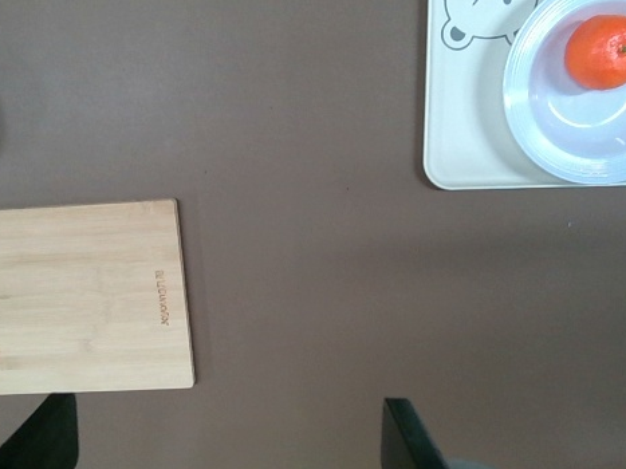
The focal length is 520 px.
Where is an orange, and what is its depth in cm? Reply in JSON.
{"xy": [609, 50], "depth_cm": 51.3}
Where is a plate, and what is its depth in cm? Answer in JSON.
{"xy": [587, 137], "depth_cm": 58.4}
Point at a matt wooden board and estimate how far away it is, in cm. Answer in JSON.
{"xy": [78, 286], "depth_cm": 62.8}
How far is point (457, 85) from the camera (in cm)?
57.8
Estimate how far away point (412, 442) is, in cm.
12.4
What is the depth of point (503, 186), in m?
0.597
